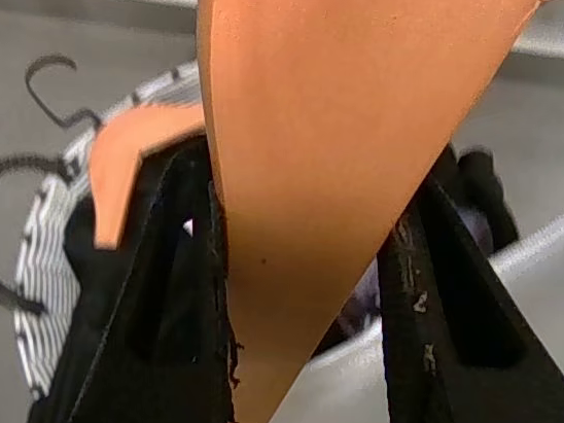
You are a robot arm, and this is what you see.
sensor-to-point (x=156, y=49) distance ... 37.5 inches
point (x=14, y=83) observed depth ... 37.1 inches
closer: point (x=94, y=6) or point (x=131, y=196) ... Point (x=131, y=196)
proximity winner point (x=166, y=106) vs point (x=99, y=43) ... Point (x=166, y=106)
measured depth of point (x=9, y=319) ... 33.0 inches
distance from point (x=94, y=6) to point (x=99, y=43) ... 2.1 inches
